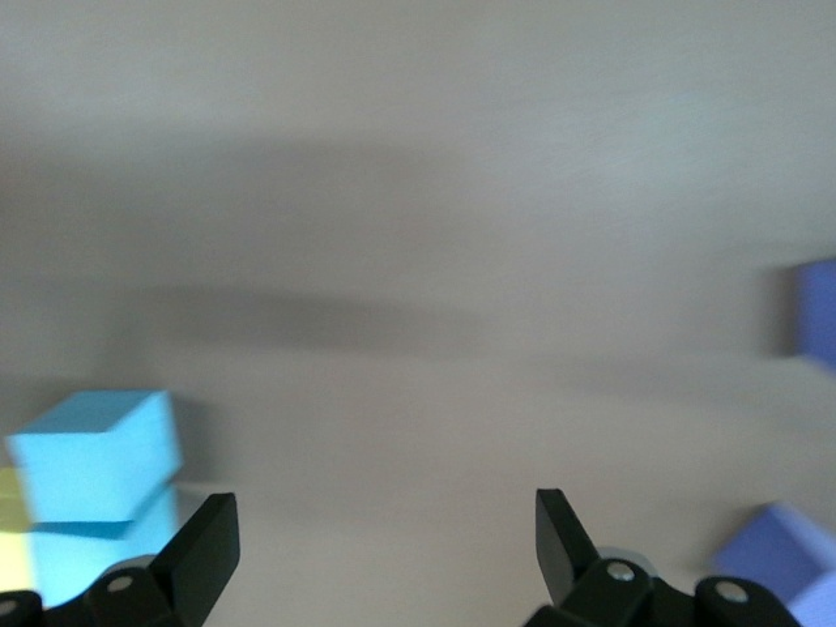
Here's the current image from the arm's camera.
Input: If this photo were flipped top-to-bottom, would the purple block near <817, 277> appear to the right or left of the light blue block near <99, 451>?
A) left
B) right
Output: B) right
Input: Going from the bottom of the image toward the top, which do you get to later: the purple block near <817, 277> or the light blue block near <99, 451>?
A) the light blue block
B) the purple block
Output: B) the purple block
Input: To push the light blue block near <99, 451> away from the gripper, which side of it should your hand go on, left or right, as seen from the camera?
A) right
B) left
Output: A) right
